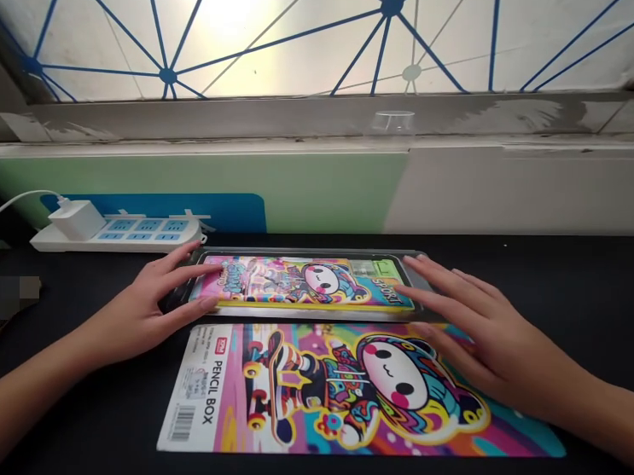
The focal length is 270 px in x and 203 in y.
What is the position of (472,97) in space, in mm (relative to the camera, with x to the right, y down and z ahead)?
(196, -237, 353)

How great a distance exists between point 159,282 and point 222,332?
0.305ft

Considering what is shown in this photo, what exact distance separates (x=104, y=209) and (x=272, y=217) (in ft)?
0.87

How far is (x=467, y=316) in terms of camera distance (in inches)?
9.60

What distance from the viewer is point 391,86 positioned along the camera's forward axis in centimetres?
33.2

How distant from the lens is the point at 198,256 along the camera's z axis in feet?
1.05

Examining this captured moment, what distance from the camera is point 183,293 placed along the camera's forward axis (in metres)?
0.28

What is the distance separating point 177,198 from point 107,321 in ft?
0.77

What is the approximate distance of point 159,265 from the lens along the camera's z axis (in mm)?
277

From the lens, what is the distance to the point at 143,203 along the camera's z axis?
14.65 inches

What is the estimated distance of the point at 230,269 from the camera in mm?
309

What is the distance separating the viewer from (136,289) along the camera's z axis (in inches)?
9.80

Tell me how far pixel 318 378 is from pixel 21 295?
0.37 m

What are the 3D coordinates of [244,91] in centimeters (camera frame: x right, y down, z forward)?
(-9.2, -25.0, 30.8)

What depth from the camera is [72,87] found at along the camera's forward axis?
0.27 metres

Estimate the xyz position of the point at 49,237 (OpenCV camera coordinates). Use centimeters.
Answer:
(-37.8, 0.4, 32.7)

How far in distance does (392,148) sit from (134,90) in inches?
13.81
